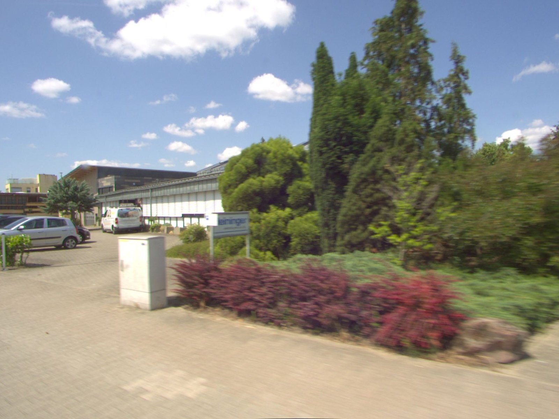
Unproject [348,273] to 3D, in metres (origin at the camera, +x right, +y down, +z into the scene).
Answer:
(1.12, 1.00, 5.48)

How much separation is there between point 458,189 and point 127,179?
54083 mm

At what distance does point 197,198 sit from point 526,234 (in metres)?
18.4

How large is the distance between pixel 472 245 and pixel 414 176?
1568 millimetres

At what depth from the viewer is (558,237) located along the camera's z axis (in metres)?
5.30

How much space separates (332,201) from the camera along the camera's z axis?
8.06 m

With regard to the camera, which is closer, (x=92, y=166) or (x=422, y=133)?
(x=422, y=133)

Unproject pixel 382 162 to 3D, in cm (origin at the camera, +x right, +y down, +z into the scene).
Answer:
(208, -92, 682)

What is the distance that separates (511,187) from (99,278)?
30.1ft

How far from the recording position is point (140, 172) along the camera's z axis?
202 ft

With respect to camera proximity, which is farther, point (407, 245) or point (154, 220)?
point (154, 220)

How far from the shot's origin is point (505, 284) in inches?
197

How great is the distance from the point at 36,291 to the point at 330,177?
650 cm

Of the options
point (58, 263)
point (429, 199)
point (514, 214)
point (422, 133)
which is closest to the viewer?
point (514, 214)

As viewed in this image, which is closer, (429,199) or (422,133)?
(429,199)

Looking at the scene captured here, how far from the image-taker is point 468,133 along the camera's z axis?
1155cm

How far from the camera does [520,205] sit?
18.0ft

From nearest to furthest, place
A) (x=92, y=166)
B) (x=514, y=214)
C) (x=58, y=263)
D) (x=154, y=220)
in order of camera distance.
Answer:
(x=514, y=214) → (x=58, y=263) → (x=154, y=220) → (x=92, y=166)

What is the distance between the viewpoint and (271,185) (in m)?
9.72

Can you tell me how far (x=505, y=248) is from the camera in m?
5.78

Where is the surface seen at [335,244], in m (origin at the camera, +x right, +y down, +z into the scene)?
(1.36, 0.82, 8.27)

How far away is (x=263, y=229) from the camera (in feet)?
30.6

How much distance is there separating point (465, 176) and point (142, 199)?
2685 cm
